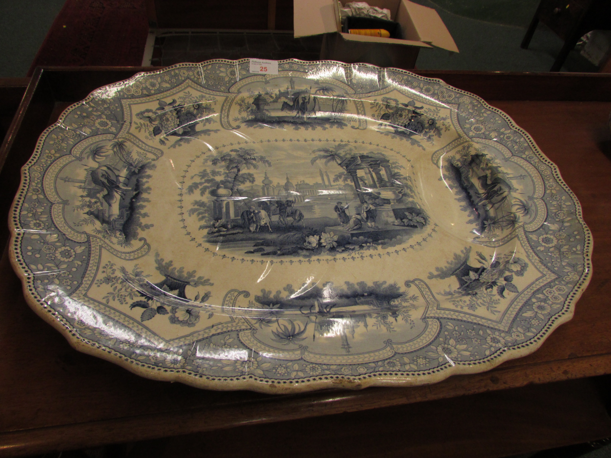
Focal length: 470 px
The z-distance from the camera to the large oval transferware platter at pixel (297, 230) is 43.0 cm.
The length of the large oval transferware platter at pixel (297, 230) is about 52.0 cm.
